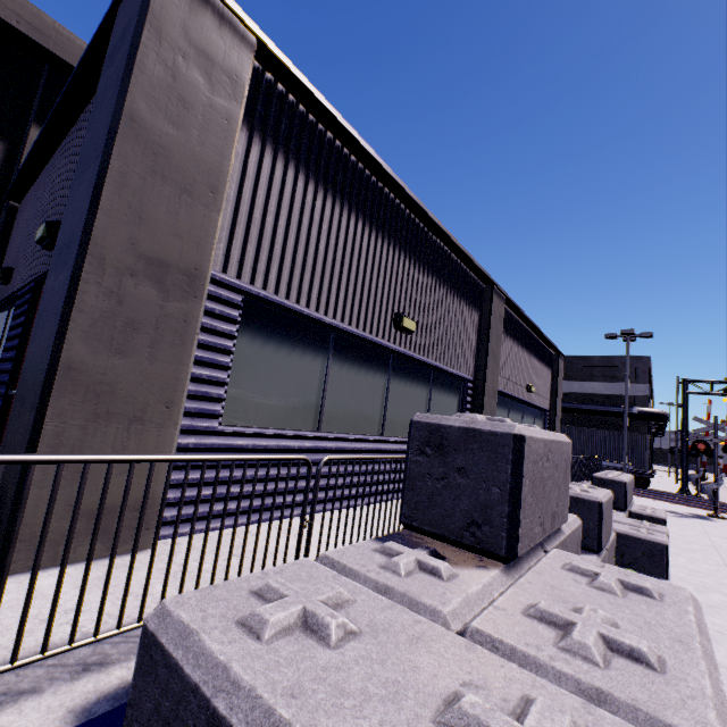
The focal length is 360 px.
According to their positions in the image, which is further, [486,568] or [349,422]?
[349,422]

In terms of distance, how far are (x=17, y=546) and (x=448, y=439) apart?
3.08 meters

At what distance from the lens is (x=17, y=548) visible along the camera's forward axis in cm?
239

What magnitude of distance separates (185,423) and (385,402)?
3.40 meters

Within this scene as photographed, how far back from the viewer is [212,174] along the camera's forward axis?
340cm

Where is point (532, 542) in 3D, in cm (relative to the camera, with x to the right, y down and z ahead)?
(132, 140, 285)

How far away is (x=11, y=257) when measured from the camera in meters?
7.15

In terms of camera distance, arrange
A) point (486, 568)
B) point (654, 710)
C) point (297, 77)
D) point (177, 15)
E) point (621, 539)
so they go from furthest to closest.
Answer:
point (621, 539) > point (297, 77) > point (177, 15) > point (486, 568) > point (654, 710)

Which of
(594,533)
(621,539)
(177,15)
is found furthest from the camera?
(621,539)

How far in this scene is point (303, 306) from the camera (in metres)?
4.57

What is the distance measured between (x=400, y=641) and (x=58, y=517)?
2521 millimetres

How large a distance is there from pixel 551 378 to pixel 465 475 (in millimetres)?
14114

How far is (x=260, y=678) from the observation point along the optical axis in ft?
4.00

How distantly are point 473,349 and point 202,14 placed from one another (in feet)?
24.1

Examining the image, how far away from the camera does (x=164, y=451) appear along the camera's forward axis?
310cm

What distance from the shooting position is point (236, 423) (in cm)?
400

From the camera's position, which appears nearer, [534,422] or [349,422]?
[349,422]

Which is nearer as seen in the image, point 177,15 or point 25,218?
point 177,15

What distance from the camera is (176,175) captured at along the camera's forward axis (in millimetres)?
3146

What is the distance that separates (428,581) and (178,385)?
2.51 meters

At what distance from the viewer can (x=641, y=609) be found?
7.07 feet

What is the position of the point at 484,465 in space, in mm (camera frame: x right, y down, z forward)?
(916, 770, 2752)

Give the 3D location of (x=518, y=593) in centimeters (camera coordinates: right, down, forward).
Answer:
(92, 136, 215)
